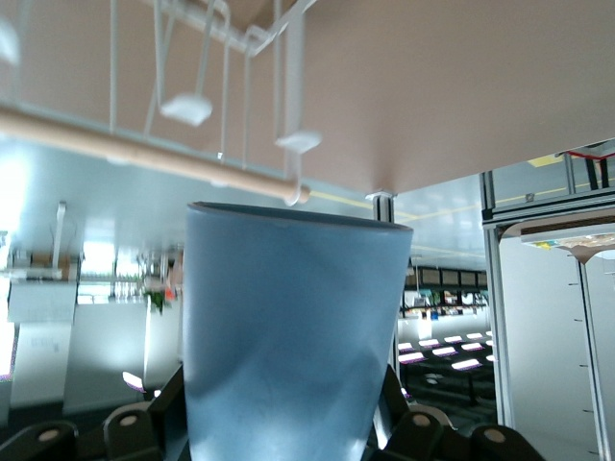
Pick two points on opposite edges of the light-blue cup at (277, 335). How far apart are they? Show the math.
Real size ≈ 6.2 cm
Endpoints: (182, 330), (391, 343)
Apparent size = sqrt((391 - 182)^2 + (343 - 330)^2) = 209 px
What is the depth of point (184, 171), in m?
0.228
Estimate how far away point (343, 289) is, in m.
0.096
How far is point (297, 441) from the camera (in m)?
0.103
